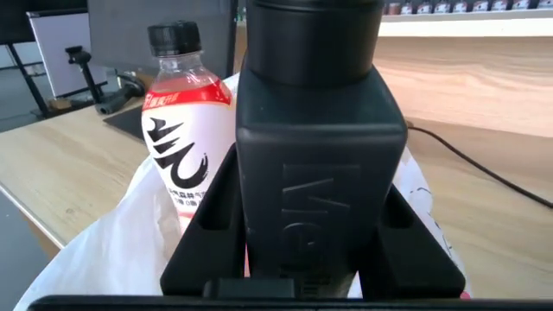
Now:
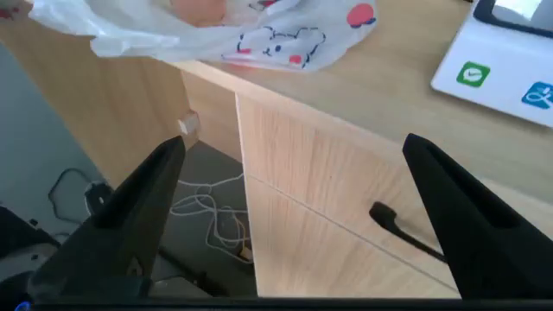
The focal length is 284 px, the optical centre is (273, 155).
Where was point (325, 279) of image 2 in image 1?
out of view
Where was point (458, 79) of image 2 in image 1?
out of view
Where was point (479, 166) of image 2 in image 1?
out of view
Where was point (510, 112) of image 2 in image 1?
out of view
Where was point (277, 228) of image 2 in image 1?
out of view
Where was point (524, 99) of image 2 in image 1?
out of view
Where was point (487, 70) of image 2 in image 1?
out of view
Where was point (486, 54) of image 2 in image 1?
out of view
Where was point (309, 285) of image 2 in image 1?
out of view
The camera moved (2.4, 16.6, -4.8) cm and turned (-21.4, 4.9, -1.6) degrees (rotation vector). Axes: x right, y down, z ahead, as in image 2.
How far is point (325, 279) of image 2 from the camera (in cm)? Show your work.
Same point in image 1: out of view, so can't triangulate
Depth by eye ≈ 46.8 cm
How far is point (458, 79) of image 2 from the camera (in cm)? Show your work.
Same point in image 1: out of view, so can't triangulate
Depth by eye ≈ 22.5 cm
